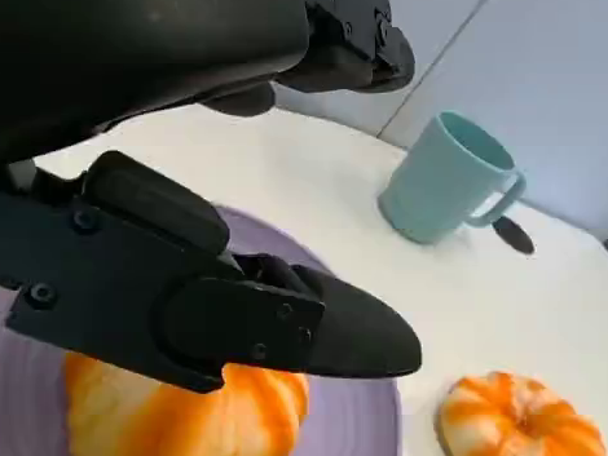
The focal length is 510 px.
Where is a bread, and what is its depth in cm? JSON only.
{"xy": [186, 426], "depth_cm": 18.0}
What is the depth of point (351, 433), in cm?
25.9
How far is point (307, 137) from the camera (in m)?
0.492
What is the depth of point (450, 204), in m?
0.413
